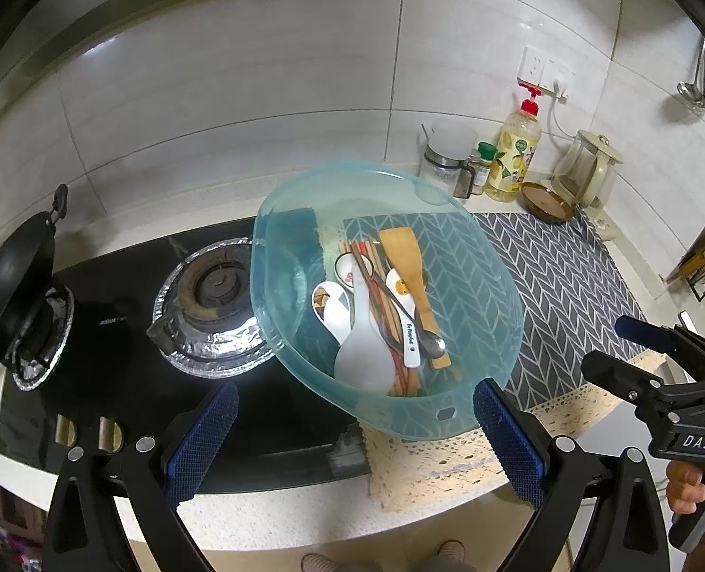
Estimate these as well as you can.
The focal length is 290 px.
Can you estimate how far the spot at pixel x=239, y=169 is from the spot at pixel x=384, y=438 in m? Just the number.

0.482

Compute the depth of the spot at pixel x=235, y=253 in camera coordinates. Measure in m. Just the number.

0.379

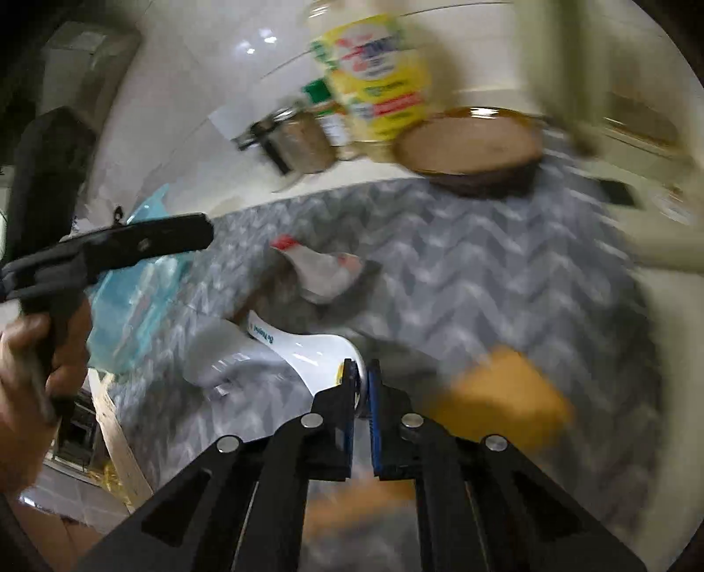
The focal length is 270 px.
Can you estimate how far the spot at pixel x=375, y=93 is from the spot at pixel x=516, y=215 in m? Just the number.

0.165

Compute the depth of the spot at pixel x=535, y=452 in camera coordinates. Measure in m. Just the number.

0.086

